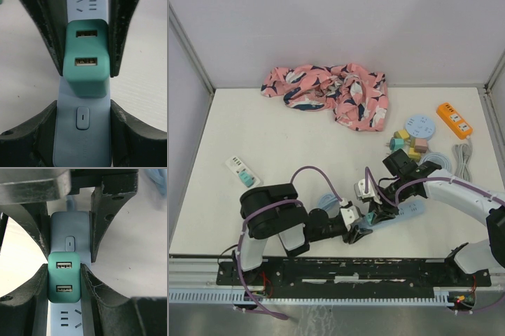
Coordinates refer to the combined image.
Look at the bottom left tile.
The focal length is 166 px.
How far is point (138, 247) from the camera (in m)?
0.206
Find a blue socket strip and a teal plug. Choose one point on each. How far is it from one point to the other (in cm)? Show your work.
Blue socket strip: at (68, 228), depth ≈ 18.4 cm
Teal plug: at (64, 297), depth ≈ 12.5 cm
Gap in the image plane ≈ 6.0 cm
Depth gap = 18.4 - 12.5 = 5.9 cm
Distance = sqrt(gap in the image plane^2 + depth gap^2) = sqrt(6.0^2 + 5.9^2) = 8.4 cm
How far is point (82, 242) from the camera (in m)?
0.182
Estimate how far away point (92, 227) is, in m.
0.173
